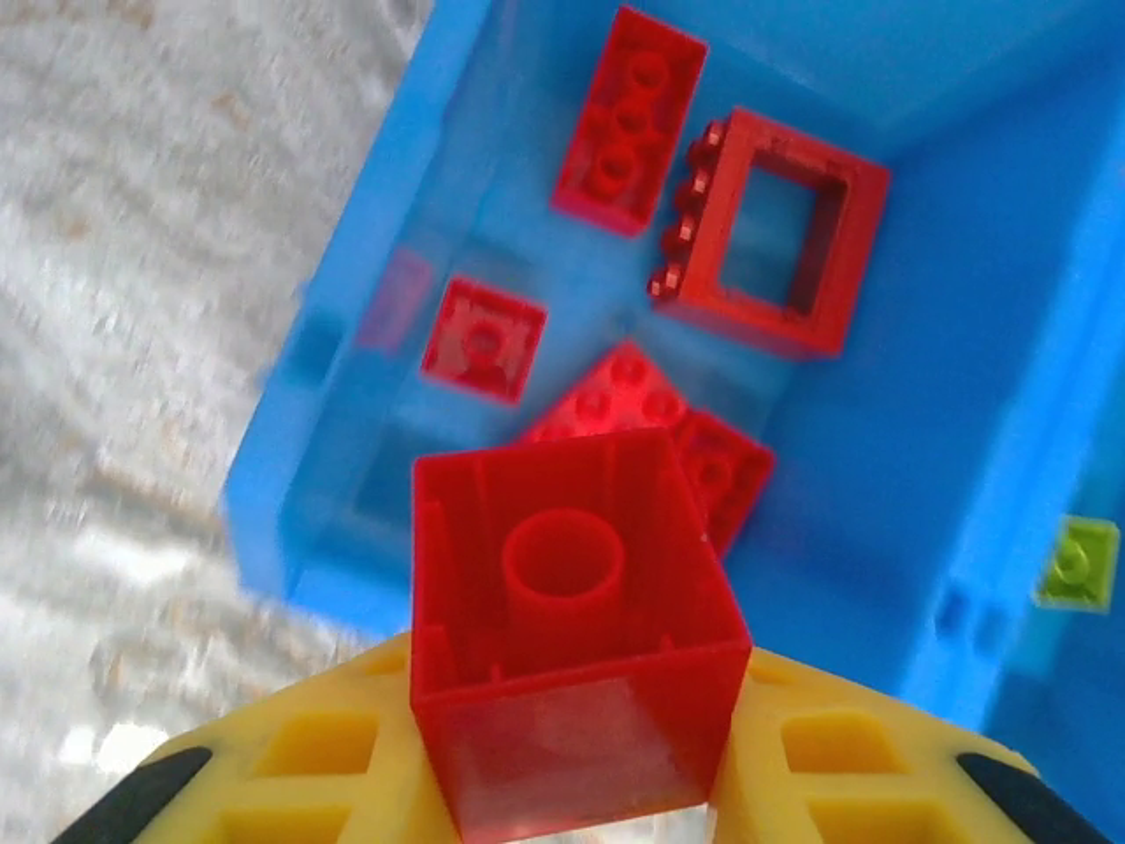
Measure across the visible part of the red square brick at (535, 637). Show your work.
Physical span ≈ 2.8 cm
Edges: (412, 658), (737, 605)
Span in the image = √((737 − 412)² + (658 − 605)²) = 329 px
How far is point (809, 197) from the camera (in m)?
0.251
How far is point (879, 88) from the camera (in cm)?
23.0
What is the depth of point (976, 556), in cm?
14.7
